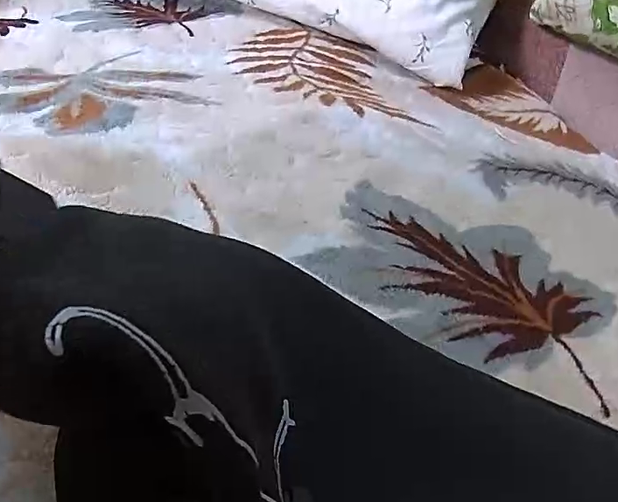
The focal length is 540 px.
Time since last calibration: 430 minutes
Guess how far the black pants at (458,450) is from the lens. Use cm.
Around 14.7 centimeters.

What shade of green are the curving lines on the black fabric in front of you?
The lines on the black fabric are pale grey, not green.

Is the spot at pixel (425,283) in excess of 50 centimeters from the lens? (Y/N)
N

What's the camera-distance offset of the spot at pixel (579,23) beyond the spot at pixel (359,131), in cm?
Close to 7.3 centimeters.

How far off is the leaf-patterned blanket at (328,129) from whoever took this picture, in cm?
Roughly 32.0 centimeters from the viewpoint.

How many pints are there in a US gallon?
There are 8 US pints in a US gallon.

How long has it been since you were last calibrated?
430 minutes

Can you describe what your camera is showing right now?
I see a cream blanket or bedspread printed with large leaves in brown, rust and grey. Black fabric with pale grey curving lines covers much of the lower part of the view. Near the top there is a white pillow-like item with a small sprig print.

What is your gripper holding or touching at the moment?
I can't see my gripper in this view, so I can't tell whether it's holding or touching anything.

